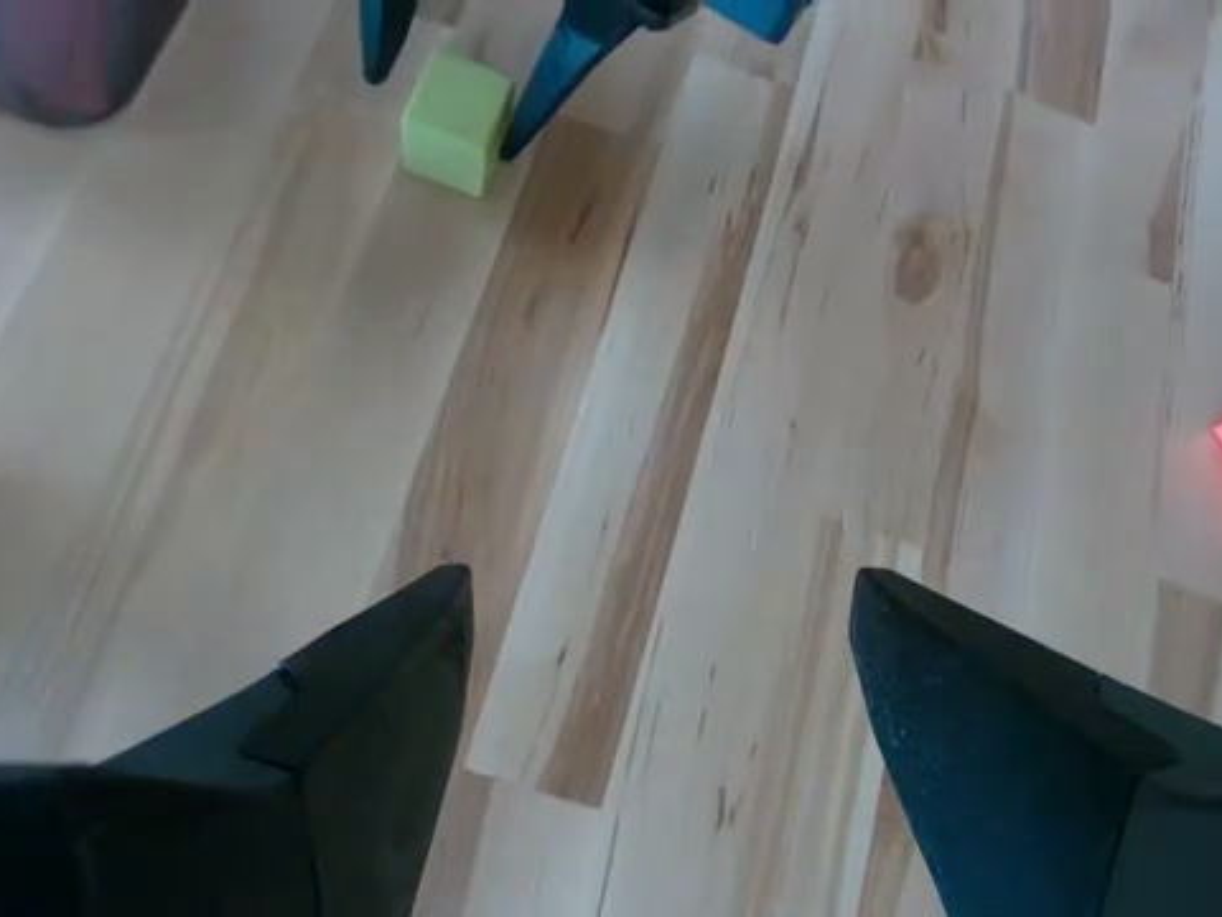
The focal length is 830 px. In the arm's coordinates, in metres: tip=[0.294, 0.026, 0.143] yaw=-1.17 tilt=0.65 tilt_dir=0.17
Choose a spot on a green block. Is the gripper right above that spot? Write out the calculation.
Green block: pixel (456, 113)
Going straight down, the gripper lands at: (552, 664)
Error right in the picture ≈ -0.038 m
Error up in the picture ≈ 0.171 m
Picture right, in the arm's axes = (cos(yaw), sin(yaw)) = (cos(-1.17), sin(-1.17)) = (0.390, -0.921)
Picture up, in the arm's axes = (-sin(yaw), cos(yaw)) = (0.921, 0.390)
Move = error right · picture right + error up · picture up = -0.038 · (0.390, -0.921) + 0.171 · (0.921, 0.390) = (0.143, 0.102) m
New position = tip + move = (0.294, 0.026) + (0.143, 0.102) = (0.437, 0.128) m
Length of the move = √(0.143² + 0.102²) = 0.176 m
Lined up (within 0.02 m)? 0.176 ≥ 0.02, so no
